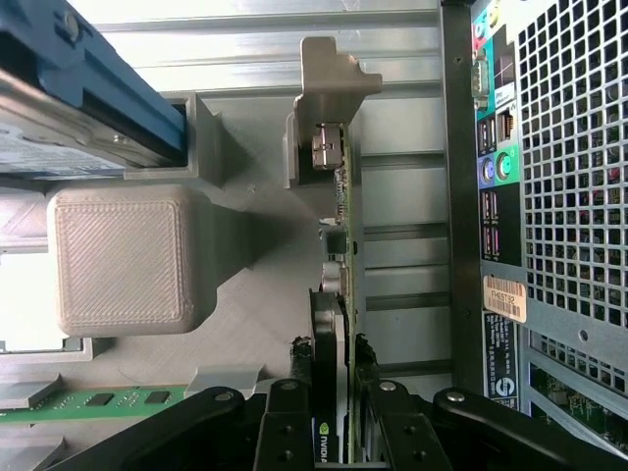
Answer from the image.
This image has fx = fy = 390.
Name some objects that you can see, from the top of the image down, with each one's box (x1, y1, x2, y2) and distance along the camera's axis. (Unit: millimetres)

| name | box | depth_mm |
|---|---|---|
| computer case | [443, 0, 628, 456] | 153 |
| green memory module | [0, 386, 185, 426] | 197 |

